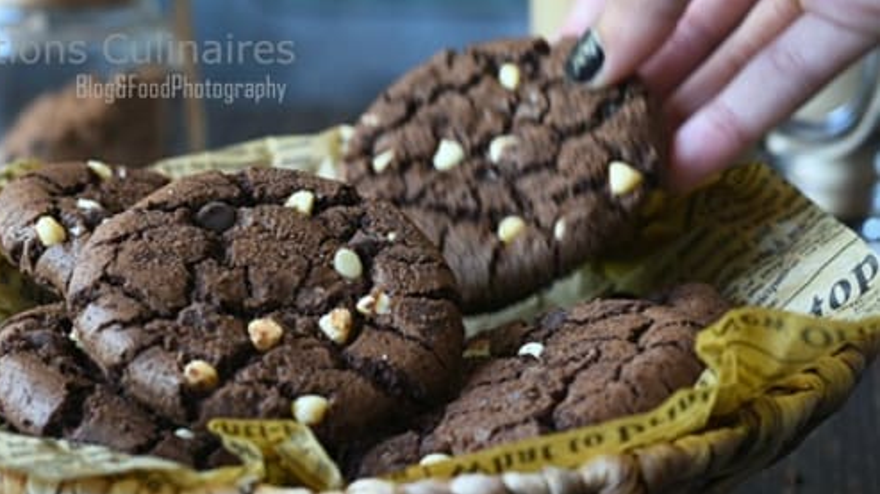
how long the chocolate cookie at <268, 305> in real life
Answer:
About 4in
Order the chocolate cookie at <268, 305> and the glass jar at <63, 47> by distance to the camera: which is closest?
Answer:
The chocolate cookie
